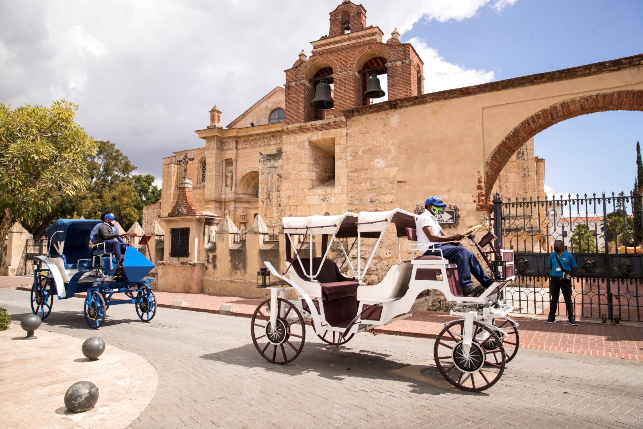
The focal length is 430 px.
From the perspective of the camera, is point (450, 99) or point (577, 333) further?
point (450, 99)

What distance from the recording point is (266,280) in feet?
47.6

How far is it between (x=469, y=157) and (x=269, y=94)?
23.9 metres

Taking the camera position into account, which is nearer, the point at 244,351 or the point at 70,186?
the point at 244,351

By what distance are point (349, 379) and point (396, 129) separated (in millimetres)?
8272

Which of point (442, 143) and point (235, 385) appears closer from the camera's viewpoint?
point (235, 385)

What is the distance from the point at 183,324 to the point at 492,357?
6.68 metres

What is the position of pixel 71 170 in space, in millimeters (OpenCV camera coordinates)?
(-5406, -947, 9195)

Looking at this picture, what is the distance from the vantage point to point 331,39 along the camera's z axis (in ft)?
54.2

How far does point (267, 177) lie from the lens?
57.3 ft

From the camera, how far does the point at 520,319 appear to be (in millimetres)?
9891

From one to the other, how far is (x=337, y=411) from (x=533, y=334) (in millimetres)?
5624

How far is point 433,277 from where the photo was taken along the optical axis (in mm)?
5340

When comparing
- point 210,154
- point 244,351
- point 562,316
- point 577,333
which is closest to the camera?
point 244,351

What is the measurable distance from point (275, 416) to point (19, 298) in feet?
45.8

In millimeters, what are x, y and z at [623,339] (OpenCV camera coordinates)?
(5493, 2269, 7750)

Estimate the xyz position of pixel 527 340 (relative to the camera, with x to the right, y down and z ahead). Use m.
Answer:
(3.74, 2.28, 7.70)

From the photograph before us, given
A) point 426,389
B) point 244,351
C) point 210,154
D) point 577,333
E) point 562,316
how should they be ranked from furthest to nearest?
point 210,154 → point 562,316 → point 577,333 → point 244,351 → point 426,389

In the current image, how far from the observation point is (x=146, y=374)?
557 cm

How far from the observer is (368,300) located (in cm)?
587

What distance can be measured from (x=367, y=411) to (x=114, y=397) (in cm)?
280

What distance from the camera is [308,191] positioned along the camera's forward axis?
599 inches

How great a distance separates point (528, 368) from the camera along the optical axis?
593cm
